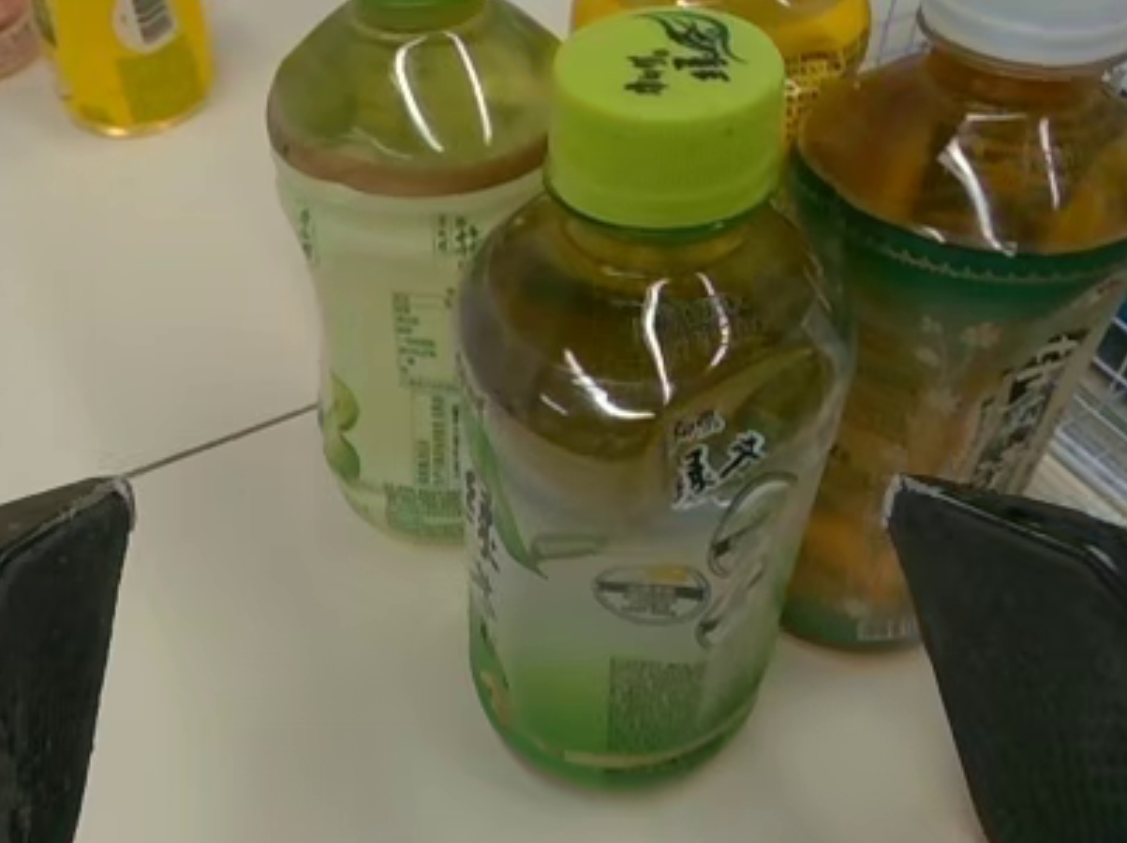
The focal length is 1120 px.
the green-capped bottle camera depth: 6.1 inches
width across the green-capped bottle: 2.3 inches
